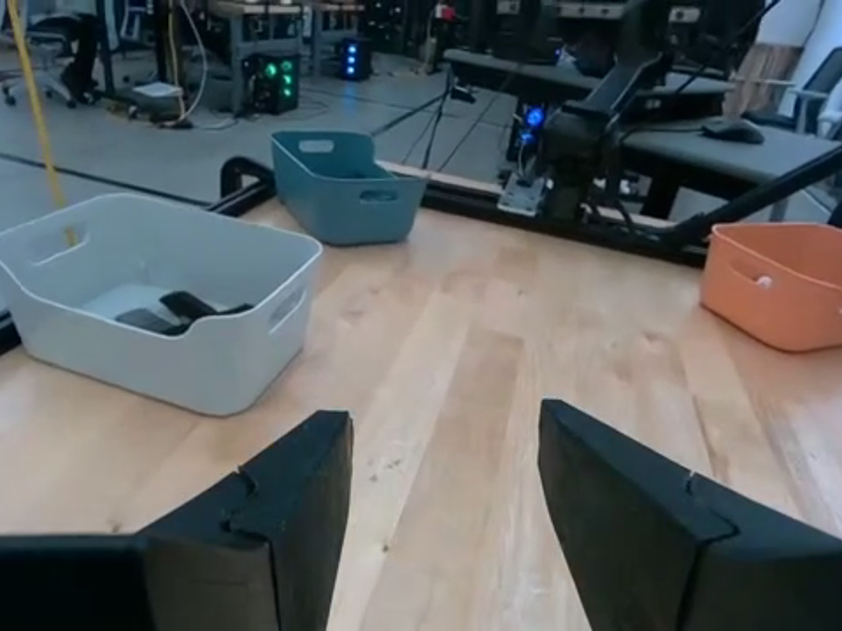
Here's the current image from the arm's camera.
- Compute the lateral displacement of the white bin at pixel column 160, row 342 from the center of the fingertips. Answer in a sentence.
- To line the gripper up with the white bin at pixel column 160, row 342, it needs to move 0.148m left.
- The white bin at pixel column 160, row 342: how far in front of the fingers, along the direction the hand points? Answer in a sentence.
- Only counting the approach direction, the white bin at pixel column 160, row 342 is forward of the fingertip plane by 0.217m.
